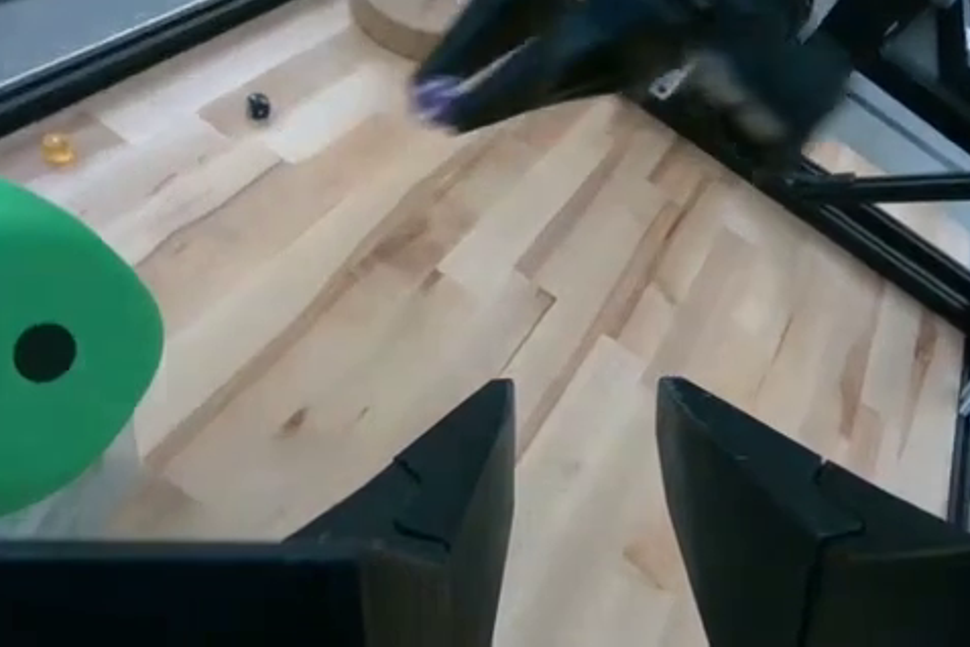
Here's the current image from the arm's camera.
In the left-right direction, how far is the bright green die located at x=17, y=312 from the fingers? 5.9 in to the left
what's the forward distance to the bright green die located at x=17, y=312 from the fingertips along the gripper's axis 2.7 in
